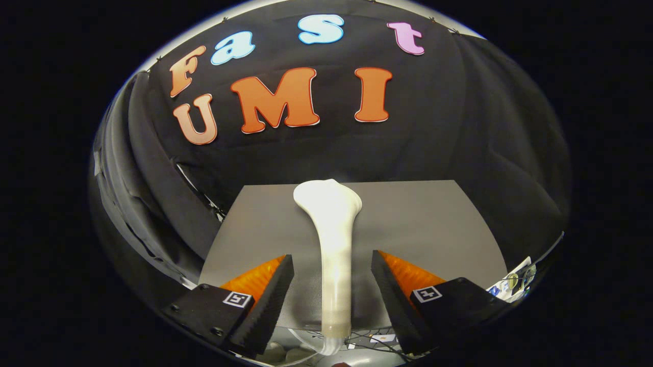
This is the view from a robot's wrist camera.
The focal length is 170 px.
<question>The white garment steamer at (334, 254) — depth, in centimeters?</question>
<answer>20 centimeters</answer>
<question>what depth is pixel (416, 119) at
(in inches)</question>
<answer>28 inches</answer>
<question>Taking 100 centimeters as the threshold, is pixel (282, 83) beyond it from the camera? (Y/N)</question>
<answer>N</answer>
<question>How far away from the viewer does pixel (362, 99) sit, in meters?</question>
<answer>0.64 meters</answer>
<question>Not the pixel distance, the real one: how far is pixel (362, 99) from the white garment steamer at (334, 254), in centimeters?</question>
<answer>72 centimeters</answer>
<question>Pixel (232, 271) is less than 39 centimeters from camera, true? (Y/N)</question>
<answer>Y</answer>
